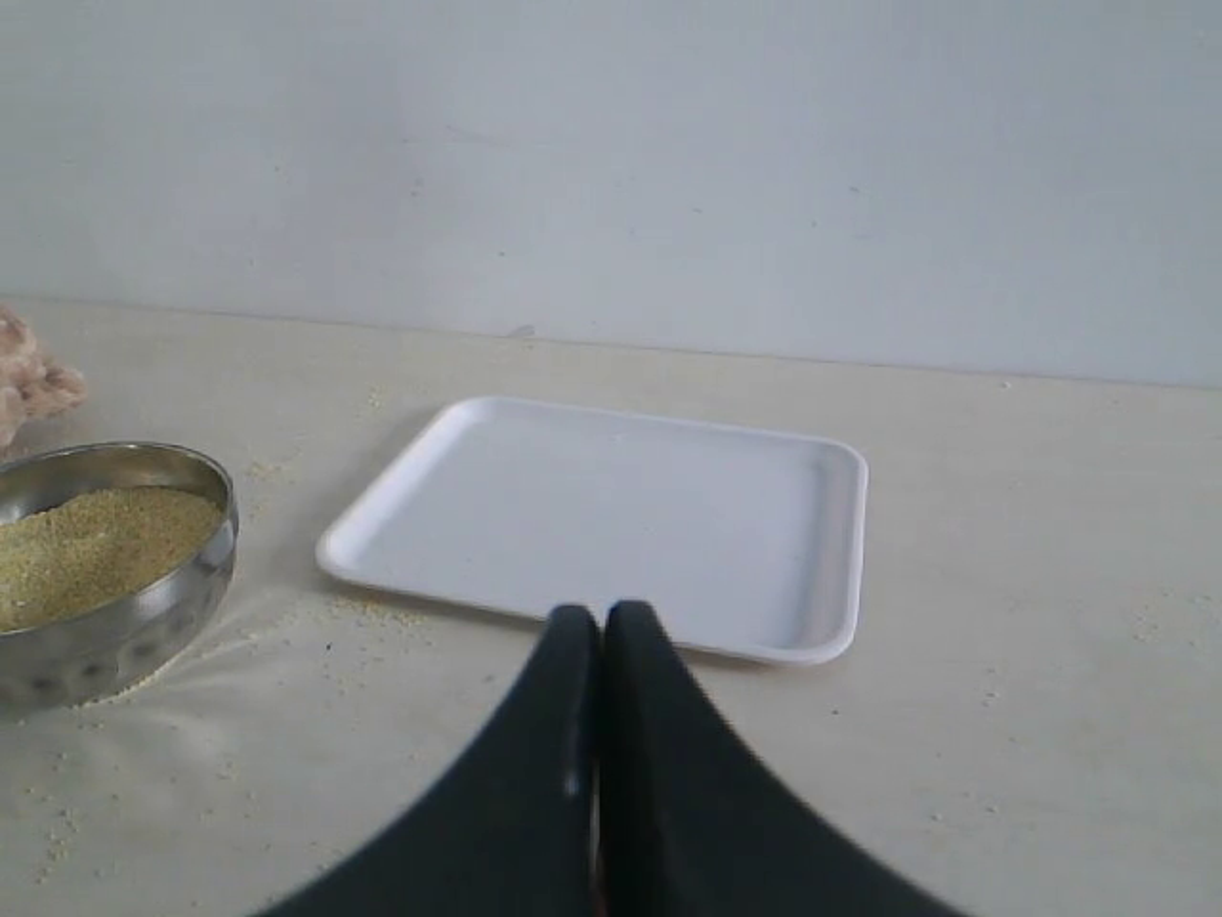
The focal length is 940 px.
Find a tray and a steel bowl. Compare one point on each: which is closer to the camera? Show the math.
Tray: at (520, 507), depth: about 52.2 cm
Steel bowl: at (86, 658), depth: about 35.6 cm
Comparison: 35.6 < 52.2
Closer to the camera: steel bowl
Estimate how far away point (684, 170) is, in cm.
63.7
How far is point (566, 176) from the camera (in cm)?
65.9
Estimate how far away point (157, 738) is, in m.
0.381
